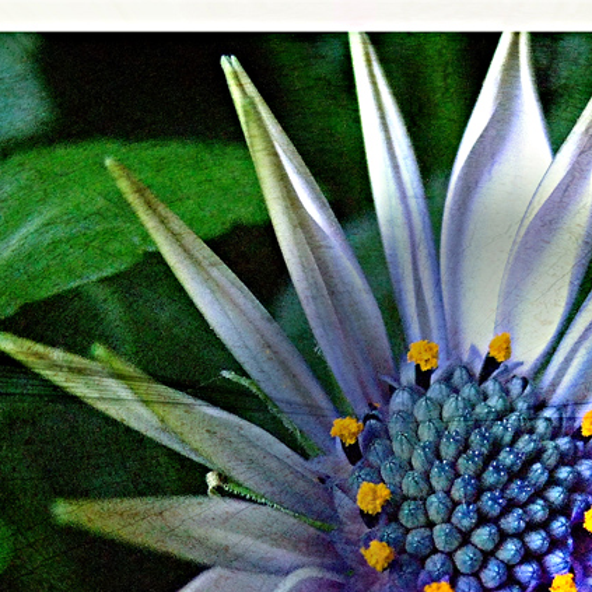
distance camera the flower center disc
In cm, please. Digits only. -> 7.8
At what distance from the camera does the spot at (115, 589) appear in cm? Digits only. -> 7.9
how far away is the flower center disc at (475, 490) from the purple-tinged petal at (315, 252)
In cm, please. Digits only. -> 1.6
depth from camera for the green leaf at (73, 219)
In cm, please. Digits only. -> 8.0
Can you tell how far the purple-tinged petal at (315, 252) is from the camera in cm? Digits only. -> 8.0
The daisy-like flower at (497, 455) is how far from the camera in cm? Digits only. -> 7.9
